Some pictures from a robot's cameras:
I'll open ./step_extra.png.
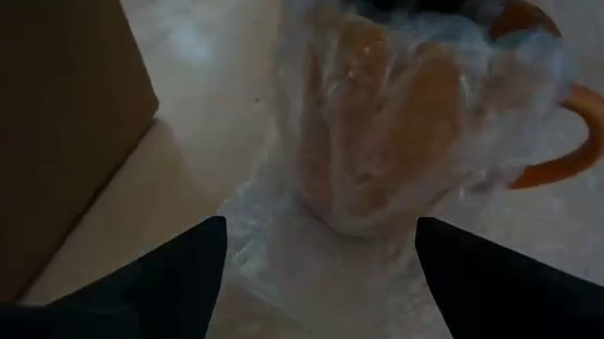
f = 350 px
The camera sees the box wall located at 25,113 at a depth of 148 mm.
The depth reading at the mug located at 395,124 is 110 mm.
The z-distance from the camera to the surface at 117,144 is 211 mm.
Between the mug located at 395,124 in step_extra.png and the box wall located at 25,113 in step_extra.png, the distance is 154 mm.
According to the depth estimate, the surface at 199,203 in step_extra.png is 199 mm from the camera.
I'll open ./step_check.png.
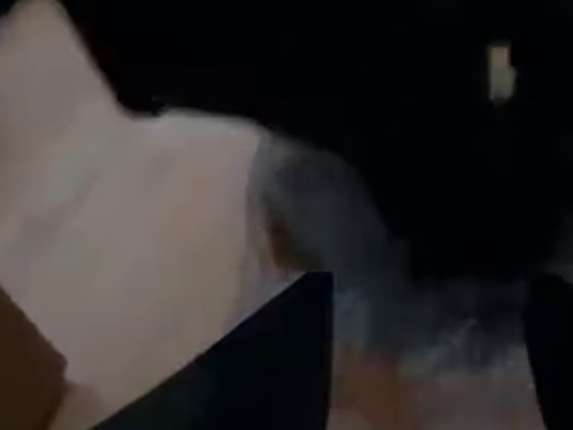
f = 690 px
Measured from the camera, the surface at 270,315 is 90 mm away.
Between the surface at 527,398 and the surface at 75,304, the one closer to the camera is the surface at 527,398.
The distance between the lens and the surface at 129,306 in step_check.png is 309 mm.
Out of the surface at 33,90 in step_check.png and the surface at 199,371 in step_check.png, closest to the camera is the surface at 199,371 in step_check.png.
